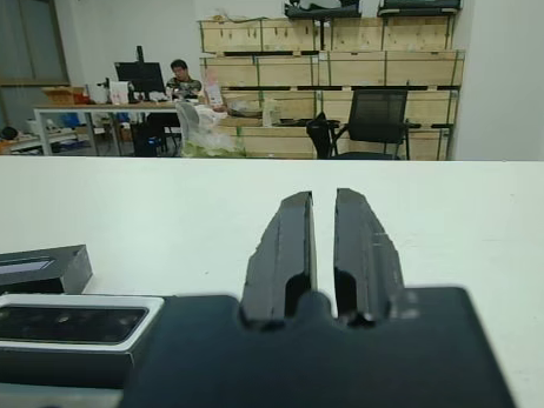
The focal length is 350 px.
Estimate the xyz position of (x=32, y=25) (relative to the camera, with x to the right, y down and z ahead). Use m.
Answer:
(-2.923, -2.201, 4.764)

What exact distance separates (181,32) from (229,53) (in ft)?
6.01

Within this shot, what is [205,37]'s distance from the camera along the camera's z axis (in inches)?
115.93

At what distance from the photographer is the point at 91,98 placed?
376.0 centimetres

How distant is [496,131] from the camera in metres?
2.25

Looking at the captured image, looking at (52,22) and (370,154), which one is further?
(52,22)

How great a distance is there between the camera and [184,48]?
14.562 ft

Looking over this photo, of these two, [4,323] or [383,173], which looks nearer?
[4,323]

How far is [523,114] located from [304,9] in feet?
5.65

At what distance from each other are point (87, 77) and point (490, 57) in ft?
15.50

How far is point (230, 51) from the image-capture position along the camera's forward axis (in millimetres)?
2920

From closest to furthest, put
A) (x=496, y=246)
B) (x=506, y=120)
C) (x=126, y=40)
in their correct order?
(x=496, y=246), (x=506, y=120), (x=126, y=40)

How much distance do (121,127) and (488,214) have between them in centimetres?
427.8

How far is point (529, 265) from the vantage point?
0.838ft

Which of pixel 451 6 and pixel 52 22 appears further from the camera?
pixel 52 22

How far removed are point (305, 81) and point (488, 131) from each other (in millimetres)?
1417

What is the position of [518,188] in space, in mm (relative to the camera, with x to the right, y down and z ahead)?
(346, -22, 448)

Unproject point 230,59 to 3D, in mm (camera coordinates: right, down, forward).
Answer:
(-328, -1170, 2939)

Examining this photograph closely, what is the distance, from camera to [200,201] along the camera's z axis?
469 mm

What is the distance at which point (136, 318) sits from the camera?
19.5cm

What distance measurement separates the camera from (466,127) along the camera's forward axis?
7.554 ft

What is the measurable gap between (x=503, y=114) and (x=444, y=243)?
2.47 metres

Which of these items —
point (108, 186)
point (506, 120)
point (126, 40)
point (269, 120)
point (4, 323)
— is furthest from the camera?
point (126, 40)
